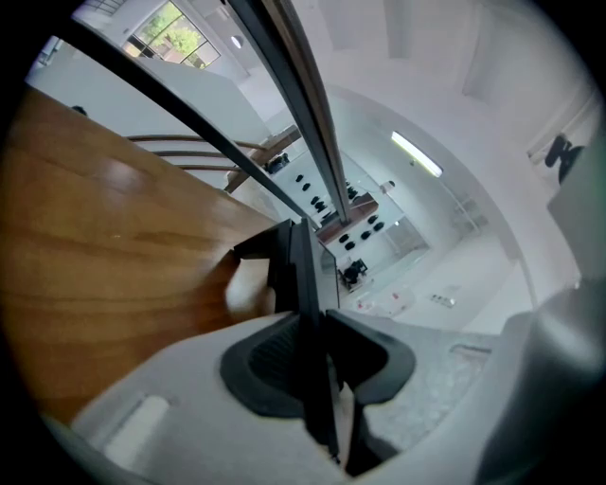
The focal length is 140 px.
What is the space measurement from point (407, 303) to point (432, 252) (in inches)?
61.01

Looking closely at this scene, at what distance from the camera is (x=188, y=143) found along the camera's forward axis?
1.032 m

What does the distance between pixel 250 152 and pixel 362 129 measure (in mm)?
3356

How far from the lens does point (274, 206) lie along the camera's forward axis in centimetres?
371.1

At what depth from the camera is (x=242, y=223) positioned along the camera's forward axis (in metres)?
0.264

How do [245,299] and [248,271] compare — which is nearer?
[245,299]

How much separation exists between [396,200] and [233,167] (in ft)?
10.662

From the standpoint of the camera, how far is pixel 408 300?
184.6 cm

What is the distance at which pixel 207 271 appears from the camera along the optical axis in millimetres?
137

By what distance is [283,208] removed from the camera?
12.068ft

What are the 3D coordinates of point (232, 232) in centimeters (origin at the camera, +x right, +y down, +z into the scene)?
(-12.3, -1.5, 21.7)

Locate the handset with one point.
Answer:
[295, 260]

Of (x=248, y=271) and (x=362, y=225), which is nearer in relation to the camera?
(x=248, y=271)

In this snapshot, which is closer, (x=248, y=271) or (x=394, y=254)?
(x=248, y=271)

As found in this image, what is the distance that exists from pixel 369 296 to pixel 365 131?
421.6cm

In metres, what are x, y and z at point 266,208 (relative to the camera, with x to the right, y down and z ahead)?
(-0.949, -0.754, 3.158)

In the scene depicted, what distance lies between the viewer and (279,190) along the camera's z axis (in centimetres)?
46.6

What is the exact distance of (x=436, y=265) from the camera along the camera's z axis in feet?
8.078
